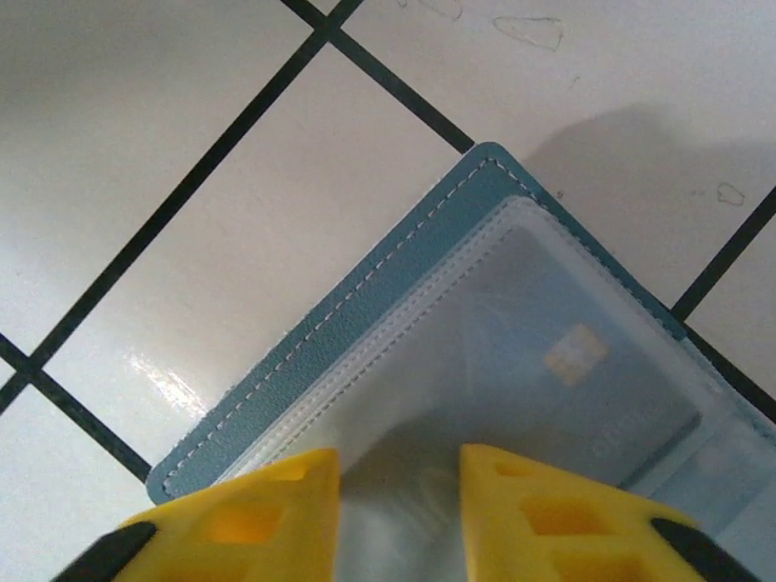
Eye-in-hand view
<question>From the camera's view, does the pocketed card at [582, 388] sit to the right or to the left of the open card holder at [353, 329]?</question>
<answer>Right</answer>
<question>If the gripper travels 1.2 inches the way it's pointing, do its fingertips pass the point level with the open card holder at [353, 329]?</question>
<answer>Yep</answer>
